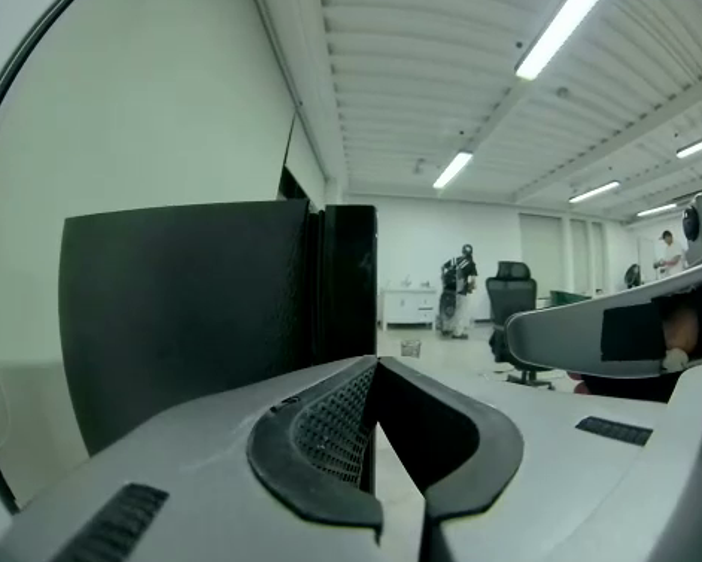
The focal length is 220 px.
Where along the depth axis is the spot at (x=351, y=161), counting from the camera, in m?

The camera is 3.480m from the spot at (x=351, y=161).

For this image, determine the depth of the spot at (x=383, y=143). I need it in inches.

I'd say 112.3in.

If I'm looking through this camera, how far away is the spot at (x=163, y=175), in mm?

Roughly 641mm.

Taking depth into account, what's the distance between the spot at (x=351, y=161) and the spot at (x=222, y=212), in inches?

152.6in

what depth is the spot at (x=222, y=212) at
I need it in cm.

14.4cm.

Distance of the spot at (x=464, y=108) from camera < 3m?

Yes

